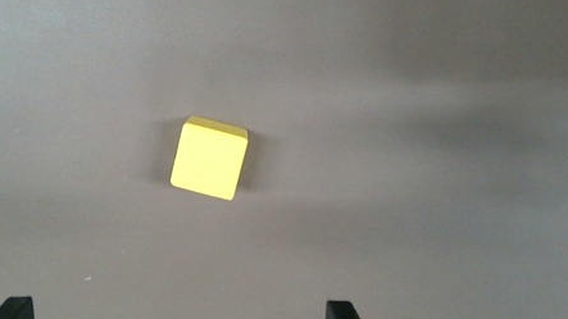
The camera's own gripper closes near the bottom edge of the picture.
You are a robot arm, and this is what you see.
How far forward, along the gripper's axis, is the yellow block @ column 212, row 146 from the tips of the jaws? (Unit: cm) 21.3 centimetres
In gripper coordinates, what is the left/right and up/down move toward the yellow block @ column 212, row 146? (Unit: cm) right: 0.9 centimetres, then up: 2.5 centimetres
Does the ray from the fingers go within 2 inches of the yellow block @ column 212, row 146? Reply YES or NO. YES
